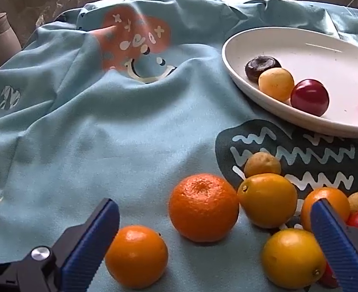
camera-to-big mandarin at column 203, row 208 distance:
5.9 inches
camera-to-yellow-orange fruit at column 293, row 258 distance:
4.8 inches
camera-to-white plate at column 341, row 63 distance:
13.1 inches
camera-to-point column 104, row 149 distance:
8.9 inches
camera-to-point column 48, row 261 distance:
2.8 inches
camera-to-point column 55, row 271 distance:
2.8 inches
